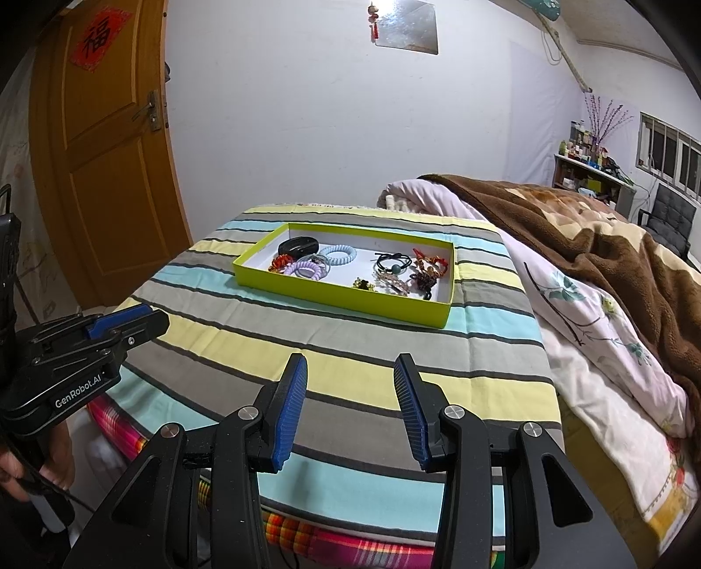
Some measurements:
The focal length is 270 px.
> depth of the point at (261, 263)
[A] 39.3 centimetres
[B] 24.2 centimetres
A
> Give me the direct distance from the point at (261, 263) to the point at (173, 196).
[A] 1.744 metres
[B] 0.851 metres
B
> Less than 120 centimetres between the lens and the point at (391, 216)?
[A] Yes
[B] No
A
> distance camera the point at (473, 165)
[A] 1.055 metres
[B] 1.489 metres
B
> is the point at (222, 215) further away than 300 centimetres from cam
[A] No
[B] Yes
A
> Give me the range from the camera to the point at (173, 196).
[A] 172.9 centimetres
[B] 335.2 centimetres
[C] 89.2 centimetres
C
